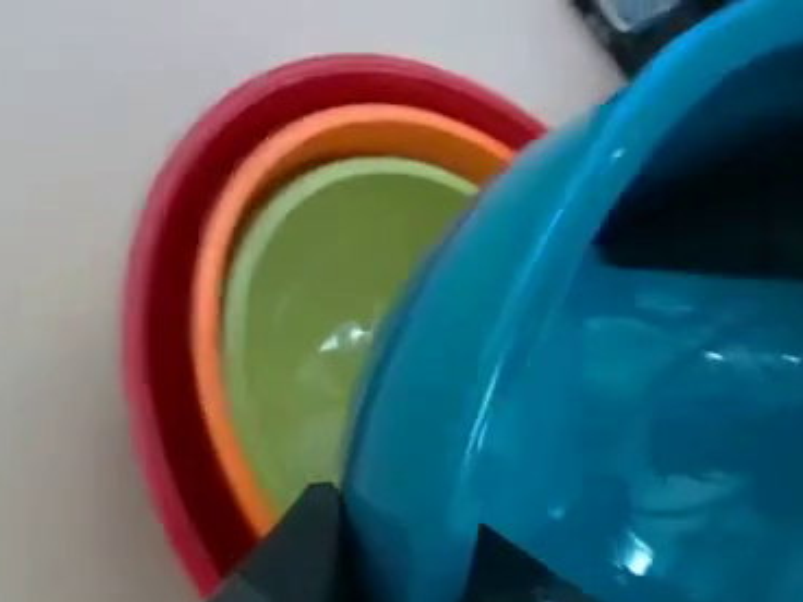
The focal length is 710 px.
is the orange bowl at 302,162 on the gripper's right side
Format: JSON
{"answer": false}
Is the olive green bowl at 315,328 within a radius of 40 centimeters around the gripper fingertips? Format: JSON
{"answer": true}
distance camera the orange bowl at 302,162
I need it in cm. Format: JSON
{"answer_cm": 25.8}
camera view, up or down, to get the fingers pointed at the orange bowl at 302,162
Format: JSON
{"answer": "up"}
